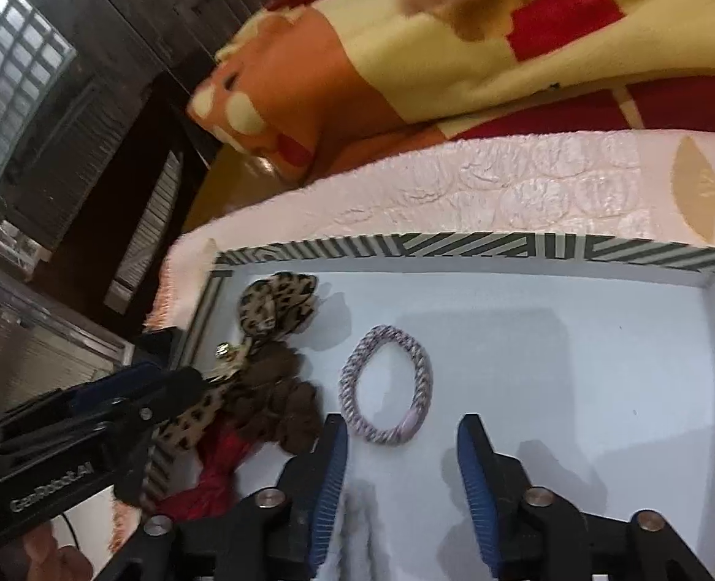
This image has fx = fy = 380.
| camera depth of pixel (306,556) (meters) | 0.06 |
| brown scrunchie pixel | (282,397) |
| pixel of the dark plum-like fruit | dark plum-like fruit not found |
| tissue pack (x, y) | no tissue pack in this image |
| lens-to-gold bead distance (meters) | 0.23 |
